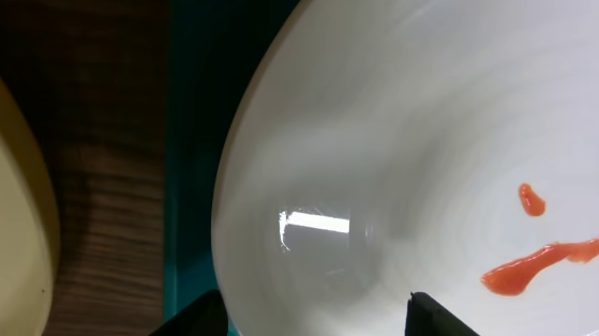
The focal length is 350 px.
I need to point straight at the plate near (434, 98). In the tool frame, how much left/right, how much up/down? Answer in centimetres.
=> 3.0 centimetres right and 5.3 centimetres up
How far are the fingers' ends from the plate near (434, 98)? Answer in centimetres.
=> 6.4 centimetres
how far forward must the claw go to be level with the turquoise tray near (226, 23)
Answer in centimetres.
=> 2.0 centimetres
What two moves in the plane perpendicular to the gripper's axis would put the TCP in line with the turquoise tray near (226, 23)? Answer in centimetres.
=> 2.1 centimetres left and 7.1 centimetres up
